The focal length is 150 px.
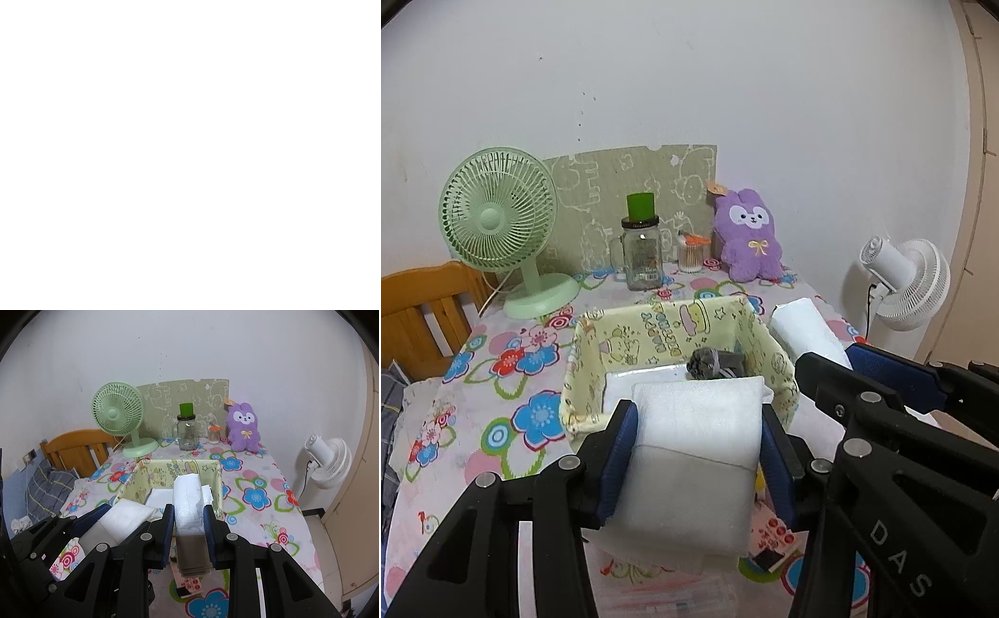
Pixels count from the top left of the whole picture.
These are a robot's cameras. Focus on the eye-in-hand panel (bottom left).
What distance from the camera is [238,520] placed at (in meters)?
0.304

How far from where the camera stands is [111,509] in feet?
0.430

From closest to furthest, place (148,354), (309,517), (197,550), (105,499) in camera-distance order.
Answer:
1. (197,550)
2. (105,499)
3. (148,354)
4. (309,517)

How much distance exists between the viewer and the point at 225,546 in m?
0.075

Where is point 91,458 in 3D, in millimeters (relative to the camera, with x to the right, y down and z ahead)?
(-664, -95, 834)

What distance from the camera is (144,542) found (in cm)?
7.3

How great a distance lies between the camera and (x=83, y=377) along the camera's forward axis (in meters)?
0.525

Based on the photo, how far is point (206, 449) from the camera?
0.591m

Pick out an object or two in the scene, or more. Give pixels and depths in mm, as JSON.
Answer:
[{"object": "small jar", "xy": [214, 436], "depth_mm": 606}]

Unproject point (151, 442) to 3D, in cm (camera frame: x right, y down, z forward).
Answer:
(-16.7, -13.7, 64.2)

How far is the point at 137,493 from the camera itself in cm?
32.0

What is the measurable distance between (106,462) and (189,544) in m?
0.611

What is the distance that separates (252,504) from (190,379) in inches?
21.69

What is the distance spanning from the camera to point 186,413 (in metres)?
0.515

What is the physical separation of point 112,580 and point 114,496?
0.386m

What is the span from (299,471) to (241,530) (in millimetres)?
757

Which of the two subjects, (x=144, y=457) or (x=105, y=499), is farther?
(x=144, y=457)

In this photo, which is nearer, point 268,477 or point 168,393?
point 268,477
